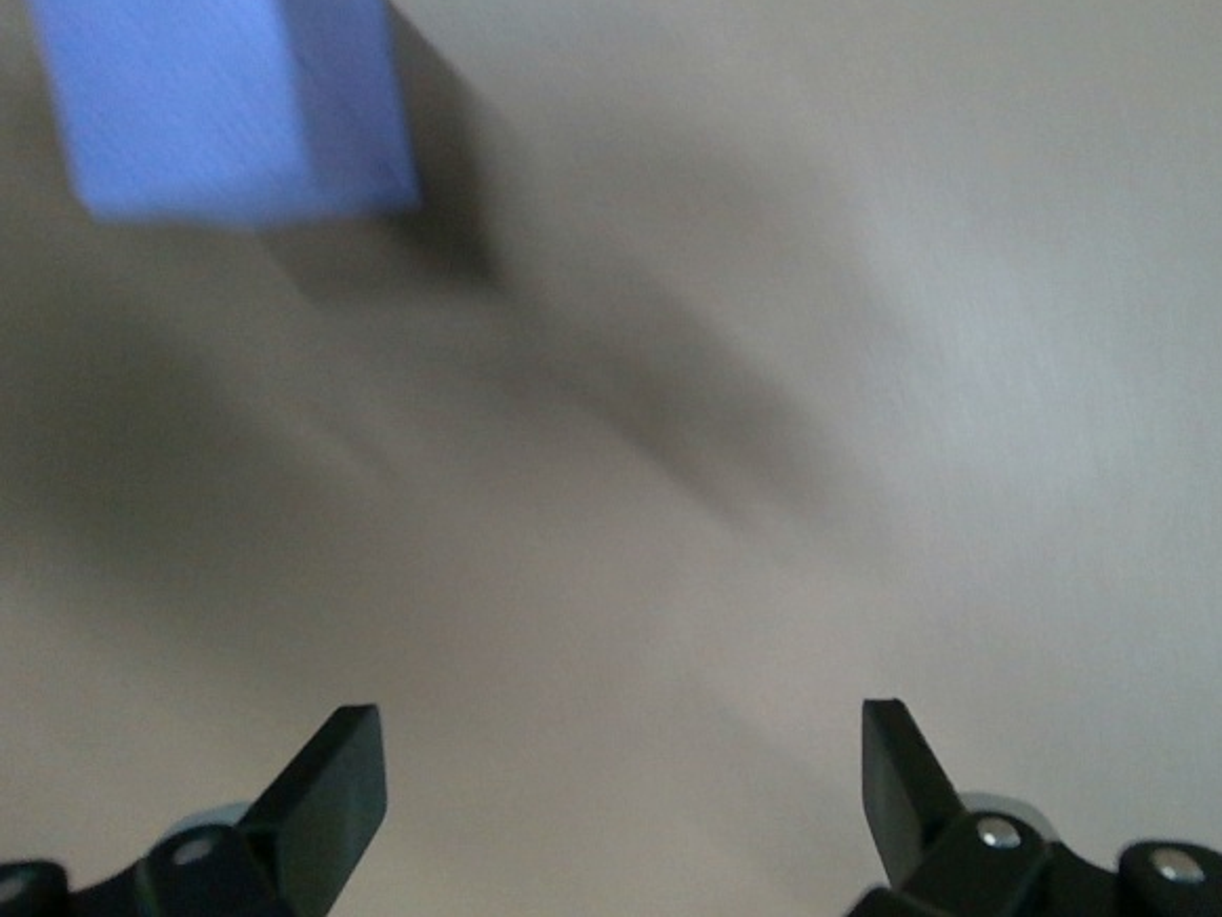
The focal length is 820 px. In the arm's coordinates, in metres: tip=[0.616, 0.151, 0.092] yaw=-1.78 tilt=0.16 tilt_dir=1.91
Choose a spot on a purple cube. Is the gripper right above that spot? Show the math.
Purple cube: at (217, 53)
Spot straight below the gripper: (680, 545)
Gap right in the image: about -0.095 m
Gap up in the image: about 0.136 m
Image right, in the arm's axes = (cos(yaw), sin(yaw)) = (cos(-1.78), sin(-1.78)) = (-0.208, -0.978)
Image up, in the arm's axes = (-sin(yaw), cos(yaw)) = (0.978, -0.208)
Move = gap right * image right + gap up * image up = -0.095 * (-0.208, -0.978) + 0.136 * (0.978, -0.208) = (0.153, 0.065) m
Target = tip + move = (0.616, 0.151) + (0.153, 0.065) = (0.769, 0.216) m
Distance to move = sqrt(0.153^2 + 0.065^2) = 0.166 m
Lined up (within 0.02 m)? 0.166 >= 0.02, so no
